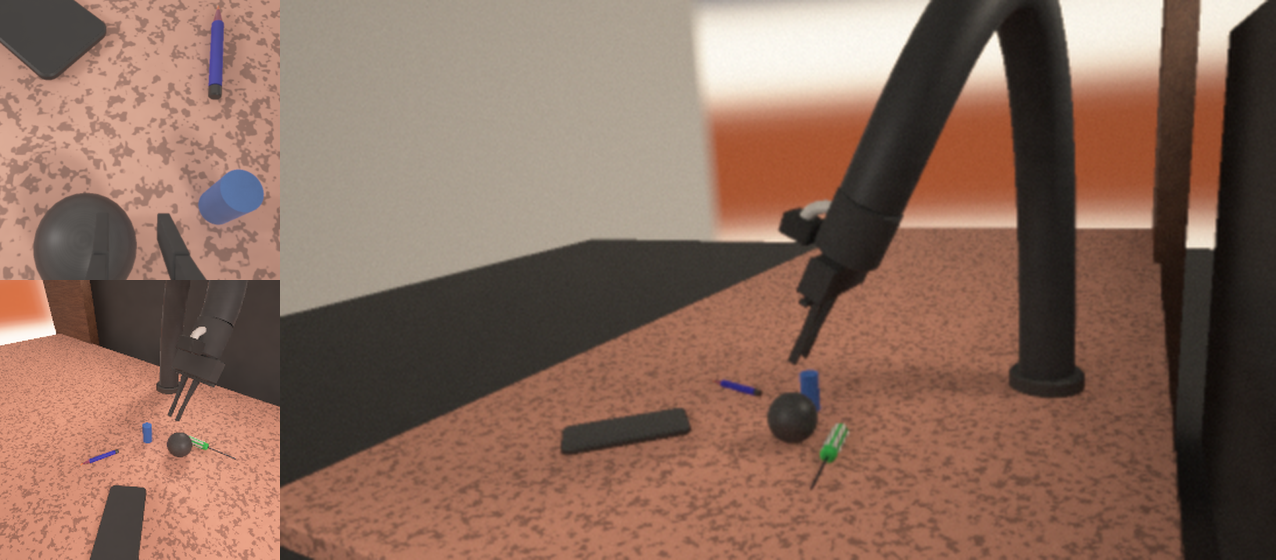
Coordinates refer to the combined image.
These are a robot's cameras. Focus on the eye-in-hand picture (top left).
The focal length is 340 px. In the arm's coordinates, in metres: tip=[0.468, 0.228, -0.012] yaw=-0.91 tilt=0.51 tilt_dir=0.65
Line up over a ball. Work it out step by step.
Ball: at (74, 244)
Going straight down, the gripper lands at: (126, 237)
Offset right in the image ≈ -0.026 m
Offset up in the image ≈ -0.004 m
Image right, in the arm's axes = (cos(yaw), sin(yaw)) = (cos(-0.91), sin(-0.91)) = (0.614, -0.790)
Image up, in the arm's axes = (-sin(yaw), cos(yaw)) = (0.790, 0.614)
Move = offset right · image right + offset up · image up = -0.026 · (0.614, -0.790) + (-0.004) · (0.790, 0.614) = (-0.019, 0.018) m
Target = tip + move = (0.468, 0.228) + (-0.019, 0.018) = (0.449, 0.246) m
Distance to move = √((-0.019)² + 0.018²) = 0.026 m
Already lined up (within 0.02 m)? 0.026 ≥ 0.02, so no
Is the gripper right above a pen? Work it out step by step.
Pen: at (216, 57)
Going straight down, the gripper lands at: (126, 237)
Offset right in the image ≈ 0.074 m
Offset up in the image ≈ 0.139 m
Image right, in the arm's axes = (cos(yaw), sin(yaw)) = (cos(-0.91), sin(-0.91)) = (0.614, -0.790)
Image up, in the arm's axes = (-sin(yaw), cos(yaw)) = (0.790, 0.614)
Move = offset right · image right + offset up · image up = 0.074 · (0.614, -0.790) + 0.139 · (0.790, 0.614) = (0.155, 0.027) m
Target = tip + move = (0.468, 0.228) + (0.155, 0.027) = (0.623, 0.255) m
Distance to move = √(0.155² + 0.027²) = 0.157 m
Lined up (within 0.02 m)? 0.157 ≥ 0.02, so no
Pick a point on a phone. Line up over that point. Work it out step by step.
Phone: at (23, 11)
Going straight down, the gripper lands at: (126, 237)
Offset right in the image ≈ -0.082 m
Offset up in the image ≈ 0.183 m
Image right, in the arm's axes = (cos(yaw), sin(yaw)) = (cos(-0.91), sin(-0.91)) = (0.614, -0.790)
Image up, in the arm's axes = (-sin(yaw), cos(yaw)) = (0.790, 0.614)
Move = offset right · image right + offset up · image up = -0.082 · (0.614, -0.790) + 0.183 · (0.790, 0.614) = (0.094, 0.177) m
Target = tip + move = (0.468, 0.228) + (0.094, 0.177) = (0.562, 0.405) m
Distance to move = √(0.094² + 0.177²) = 0.200 m
Already lined up (within 0.02 m)? 0.200 ≥ 0.02, so no
